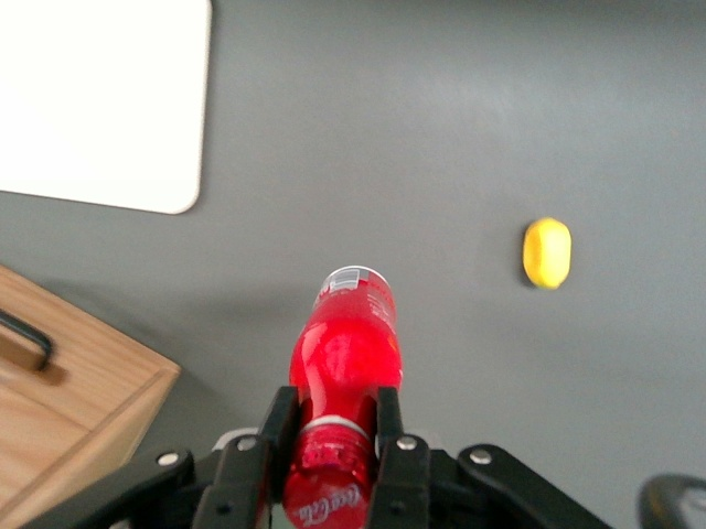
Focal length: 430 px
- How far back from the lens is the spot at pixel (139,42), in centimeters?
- Around 50.6 cm.
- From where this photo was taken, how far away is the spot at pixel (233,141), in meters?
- Depth: 0.527 m.
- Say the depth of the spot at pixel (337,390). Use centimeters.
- Maybe 14.4 cm.
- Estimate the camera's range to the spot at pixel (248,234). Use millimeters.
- The depth is 547 mm.
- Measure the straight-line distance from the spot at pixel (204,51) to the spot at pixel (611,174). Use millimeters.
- About 514 mm apart.
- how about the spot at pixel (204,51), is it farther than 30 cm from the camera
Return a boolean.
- true
